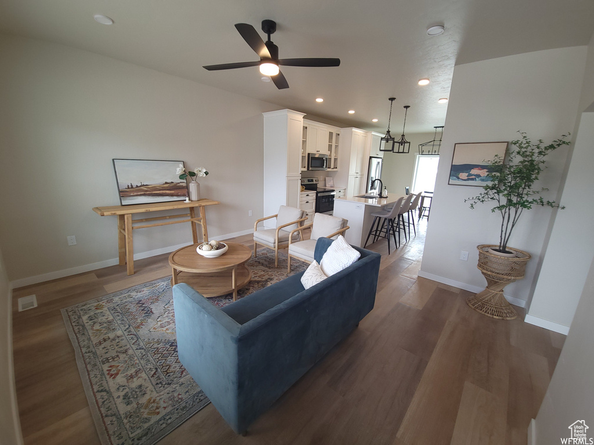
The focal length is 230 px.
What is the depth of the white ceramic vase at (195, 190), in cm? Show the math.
Endpoints: (194, 180), (194, 201)
True size ≈ 31.2 cm
Size in pixels = 201 − 180 = 21 px
Distance = focal length × true size ÷ size in pixels = 230 × 31.2 ÷ 21 = 341.7 cm
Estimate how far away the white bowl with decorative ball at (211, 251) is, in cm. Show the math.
Endpoints: (196, 251), (228, 247)
True size ≈ 34.1 cm
Size in pixels = √((228 − 196)² + (251 − 247)²) = 32 px
Distance = focal length × true size ÷ size in pixels = 230 × 34.1 ÷ 32 = 245.1 cm
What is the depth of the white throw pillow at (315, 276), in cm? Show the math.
Endpoints: (301, 282), (321, 268)
True size ≈ 19.9 cm
Size in pixels = √((321 − 301)² + (282 − 268)²) = 24 px
Distance = focal length × true size ÷ size in pixels = 230 × 19.9 ÷ 24 = 190.7 cm
